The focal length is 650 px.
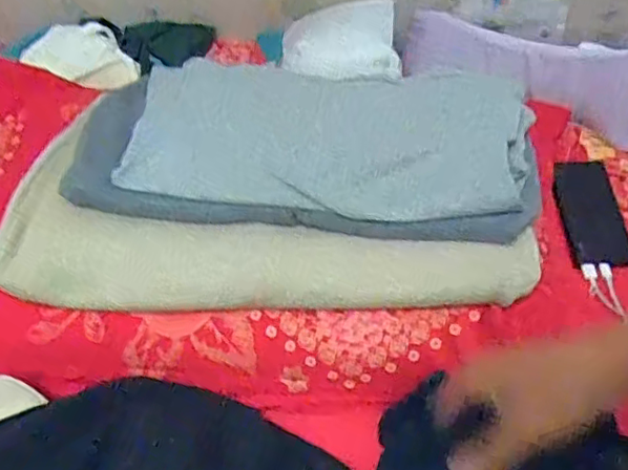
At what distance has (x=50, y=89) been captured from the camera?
2.736ft

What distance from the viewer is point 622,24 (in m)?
0.93

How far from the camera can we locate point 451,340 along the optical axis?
579 millimetres

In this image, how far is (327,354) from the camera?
594mm

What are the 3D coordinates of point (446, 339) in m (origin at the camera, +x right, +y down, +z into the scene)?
(0.118, 0.093, 0.579)

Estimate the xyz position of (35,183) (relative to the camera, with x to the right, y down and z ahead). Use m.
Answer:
(-0.271, -0.051, 0.633)

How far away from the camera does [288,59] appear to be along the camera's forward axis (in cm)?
82.0

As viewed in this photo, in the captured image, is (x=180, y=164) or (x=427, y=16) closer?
(x=180, y=164)

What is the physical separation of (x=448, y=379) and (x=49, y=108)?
1.908 feet

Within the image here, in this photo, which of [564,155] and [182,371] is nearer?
[182,371]

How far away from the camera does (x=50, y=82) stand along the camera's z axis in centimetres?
84.5

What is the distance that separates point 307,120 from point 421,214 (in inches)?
6.53

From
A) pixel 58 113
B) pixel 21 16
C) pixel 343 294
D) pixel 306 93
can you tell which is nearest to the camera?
pixel 343 294

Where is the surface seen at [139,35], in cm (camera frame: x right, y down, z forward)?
(-24.4, -27.9, 90.8)

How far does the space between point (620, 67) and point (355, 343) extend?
513mm

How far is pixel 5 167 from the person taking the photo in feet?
2.38

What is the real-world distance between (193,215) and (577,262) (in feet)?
1.39

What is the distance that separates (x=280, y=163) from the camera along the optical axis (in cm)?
60.5

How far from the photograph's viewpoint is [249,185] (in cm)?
59.8

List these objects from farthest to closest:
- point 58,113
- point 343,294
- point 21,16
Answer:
1. point 21,16
2. point 58,113
3. point 343,294

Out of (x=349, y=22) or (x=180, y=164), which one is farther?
(x=349, y=22)

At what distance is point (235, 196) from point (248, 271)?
70mm

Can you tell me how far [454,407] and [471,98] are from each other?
299 mm
